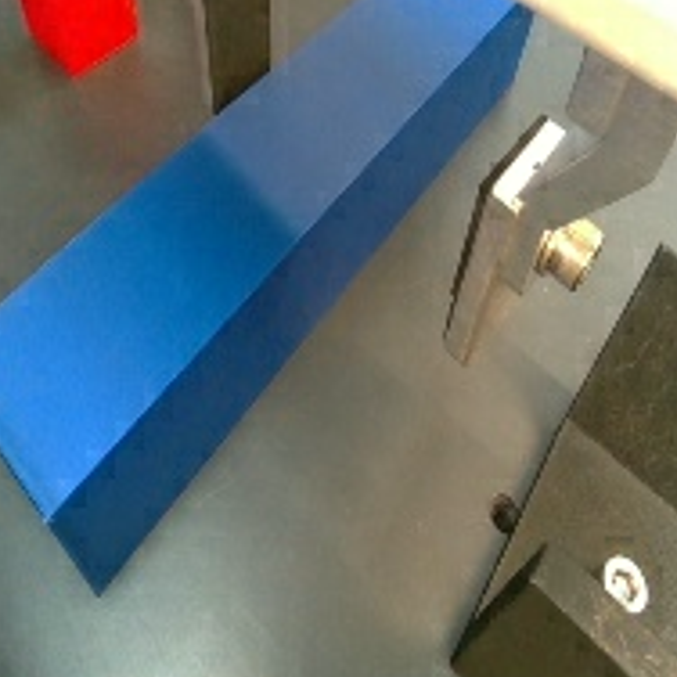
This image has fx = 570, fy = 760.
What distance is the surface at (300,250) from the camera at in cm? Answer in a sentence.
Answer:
The camera depth at the surface at (300,250) is 13.1 cm.
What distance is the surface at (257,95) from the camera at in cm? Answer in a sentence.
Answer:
The camera depth at the surface at (257,95) is 14.9 cm.
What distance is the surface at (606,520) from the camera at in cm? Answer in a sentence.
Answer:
The camera depth at the surface at (606,520) is 14.0 cm.
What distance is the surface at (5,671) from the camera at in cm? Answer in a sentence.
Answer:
The camera depth at the surface at (5,671) is 11.7 cm.
